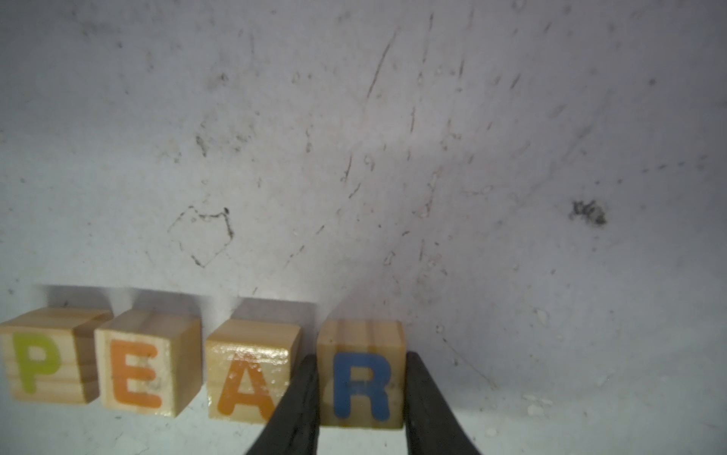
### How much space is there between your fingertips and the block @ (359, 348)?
About 18 mm.

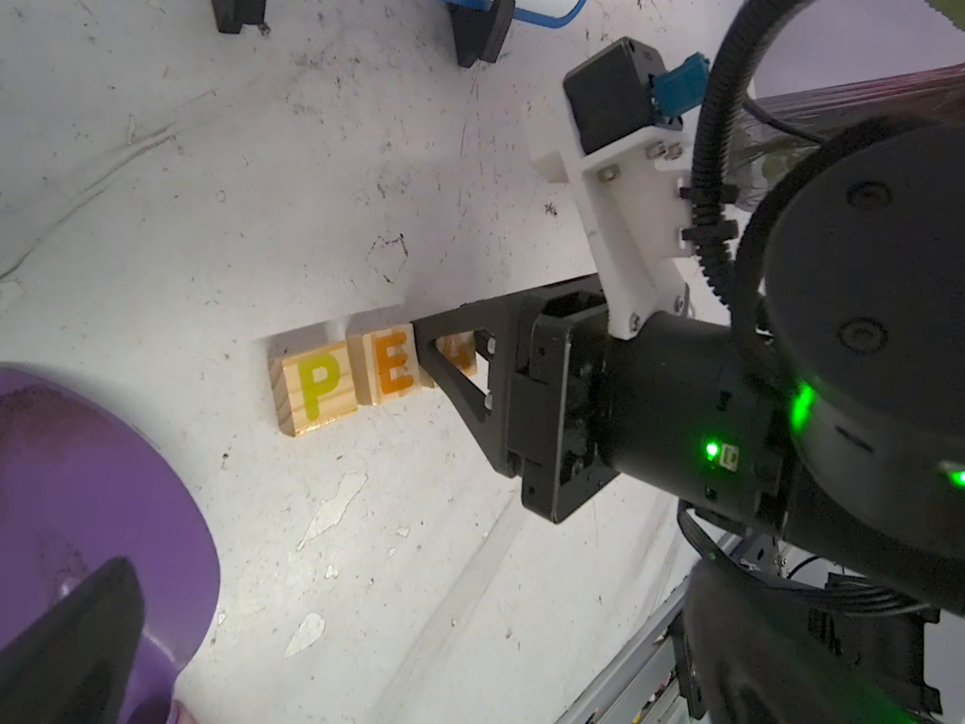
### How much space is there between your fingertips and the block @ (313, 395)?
About 131 mm.

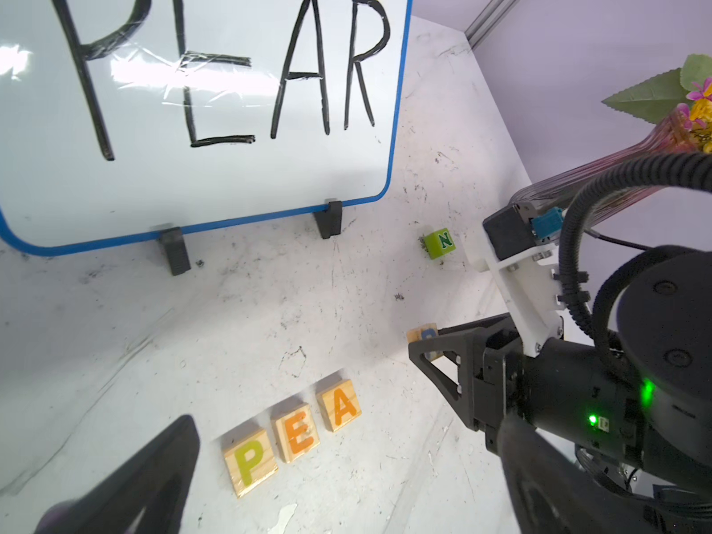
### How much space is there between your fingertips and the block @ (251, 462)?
About 156 mm.

